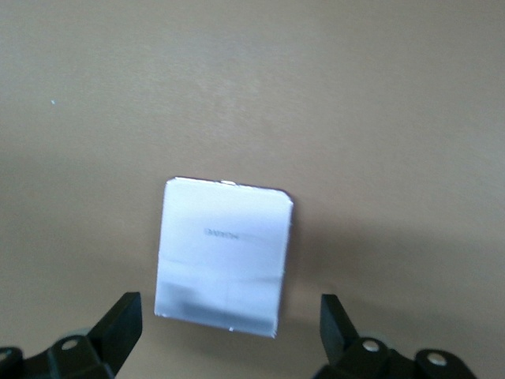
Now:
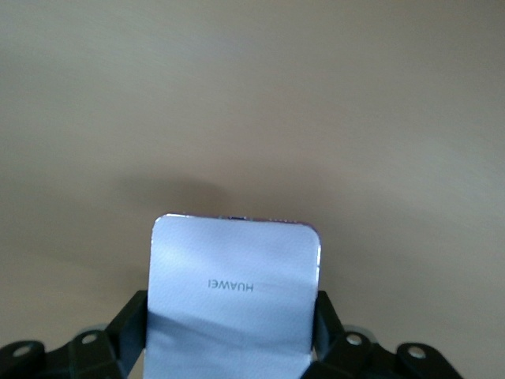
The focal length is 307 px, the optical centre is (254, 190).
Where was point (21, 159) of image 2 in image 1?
[356, 129]
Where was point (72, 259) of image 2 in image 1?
[415, 233]
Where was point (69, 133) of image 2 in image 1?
[403, 93]
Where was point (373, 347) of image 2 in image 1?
on the gripper
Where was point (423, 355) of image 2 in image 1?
on the gripper
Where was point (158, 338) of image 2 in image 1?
moved
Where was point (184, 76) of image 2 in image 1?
out of view
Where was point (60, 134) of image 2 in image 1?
[394, 95]
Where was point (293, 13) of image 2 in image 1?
out of view
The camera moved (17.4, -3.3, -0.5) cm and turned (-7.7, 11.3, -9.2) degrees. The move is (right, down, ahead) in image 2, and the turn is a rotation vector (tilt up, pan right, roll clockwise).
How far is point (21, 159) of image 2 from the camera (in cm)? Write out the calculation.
Match in image 1: (356, 129)
Lens distortion: small
Without the rotation = (356, 129) rotated by (7.7, -11.3, 9.2) degrees = (306, 101)
Shift in x = 306 - 21 = 285 px
Pixels from centre = 306 - 254 = 52 px
Depth = (focal length * move right - pixels from centre * move ahead) / shift = (307 * 17.4 - 52 * (-0.5)) / 285 = (5341.8 - (-26)) / 285 = 5367.8 / 285 = 18.8 cm
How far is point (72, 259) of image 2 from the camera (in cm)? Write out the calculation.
Match in image 1: (415, 233)
Lens distortion: small
Without the rotation = (415, 233) rotated by (7.7, -11.3, 9.2) degrees = (338, 208)
Shift in x = 338 - 72 = 266 px
Pixels from centre = 338 - 254 = 84 px
Depth = (focal length * move right - pixels from centre * move ahead) / shift = (307 * 17.4 - 84 * (-0.5)) / 266 = (5341.8 - (-42)) / 266 = 5383.8 / 266 = 20.2 cm
